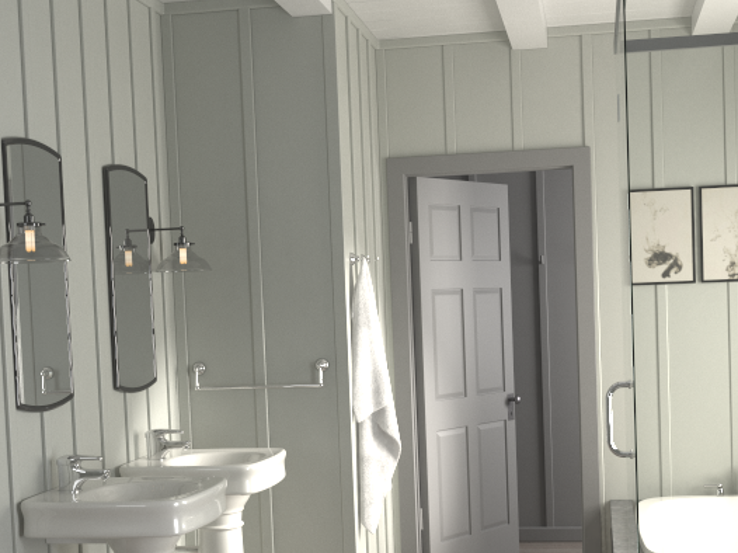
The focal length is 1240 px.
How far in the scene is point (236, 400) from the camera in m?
5.34

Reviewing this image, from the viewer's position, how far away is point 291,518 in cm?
529

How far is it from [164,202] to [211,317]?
526 mm

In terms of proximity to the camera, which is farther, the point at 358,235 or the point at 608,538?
the point at 608,538

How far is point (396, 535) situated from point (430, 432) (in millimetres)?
549

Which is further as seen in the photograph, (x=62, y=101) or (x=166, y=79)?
(x=166, y=79)

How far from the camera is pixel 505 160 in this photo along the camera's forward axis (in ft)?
20.2

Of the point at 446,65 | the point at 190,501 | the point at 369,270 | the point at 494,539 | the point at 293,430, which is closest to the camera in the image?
the point at 190,501

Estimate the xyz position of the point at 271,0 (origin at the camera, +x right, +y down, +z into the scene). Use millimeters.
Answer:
(-406, -1151, 5323)

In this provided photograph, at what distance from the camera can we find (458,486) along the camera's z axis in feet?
21.1

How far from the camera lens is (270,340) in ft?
17.4

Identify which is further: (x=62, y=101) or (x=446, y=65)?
(x=446, y=65)

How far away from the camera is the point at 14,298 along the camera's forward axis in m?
3.87

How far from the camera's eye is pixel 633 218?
3.23 metres

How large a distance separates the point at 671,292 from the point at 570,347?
4.21 metres

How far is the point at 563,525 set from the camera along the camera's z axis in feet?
24.2

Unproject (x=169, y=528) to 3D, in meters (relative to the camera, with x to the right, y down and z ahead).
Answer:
(-0.61, 0.76, 3.72)

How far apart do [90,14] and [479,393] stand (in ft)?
9.86

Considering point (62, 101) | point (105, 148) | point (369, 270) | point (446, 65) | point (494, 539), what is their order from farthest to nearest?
point (494, 539) → point (446, 65) → point (369, 270) → point (105, 148) → point (62, 101)

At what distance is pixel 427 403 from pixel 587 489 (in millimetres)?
907

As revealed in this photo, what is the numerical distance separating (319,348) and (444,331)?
4.20 feet

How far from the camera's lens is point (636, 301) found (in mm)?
3226

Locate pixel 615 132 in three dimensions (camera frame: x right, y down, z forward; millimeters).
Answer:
(1196, -692, 6075)
